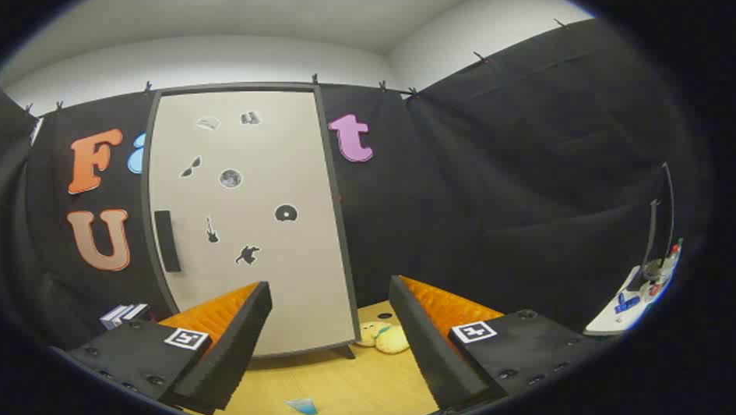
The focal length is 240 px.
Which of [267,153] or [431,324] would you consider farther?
[267,153]

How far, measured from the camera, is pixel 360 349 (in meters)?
0.61

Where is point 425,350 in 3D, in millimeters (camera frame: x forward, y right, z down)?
(90, 33, 68)

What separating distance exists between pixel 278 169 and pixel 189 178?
0.20 metres

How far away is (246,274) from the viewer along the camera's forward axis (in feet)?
1.35

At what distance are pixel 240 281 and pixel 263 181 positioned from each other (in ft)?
0.72

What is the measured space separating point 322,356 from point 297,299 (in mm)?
292

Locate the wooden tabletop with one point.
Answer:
[360,381]

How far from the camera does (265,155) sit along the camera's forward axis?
0.46 m

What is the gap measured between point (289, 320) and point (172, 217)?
0.33 m

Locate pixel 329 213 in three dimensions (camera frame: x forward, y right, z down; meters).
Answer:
(0.505, -0.083, 0.011)

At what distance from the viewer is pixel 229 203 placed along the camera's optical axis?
41.3 centimetres

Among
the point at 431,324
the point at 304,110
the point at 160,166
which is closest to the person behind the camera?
the point at 431,324

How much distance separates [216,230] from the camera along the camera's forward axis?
39.4cm

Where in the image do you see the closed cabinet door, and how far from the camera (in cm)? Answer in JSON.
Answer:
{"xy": [247, 218], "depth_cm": 42.7}

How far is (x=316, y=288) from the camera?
1.554ft

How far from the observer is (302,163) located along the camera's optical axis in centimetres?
49.5

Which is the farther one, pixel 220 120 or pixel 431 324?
pixel 220 120

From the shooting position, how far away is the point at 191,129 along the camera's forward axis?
1.269 feet
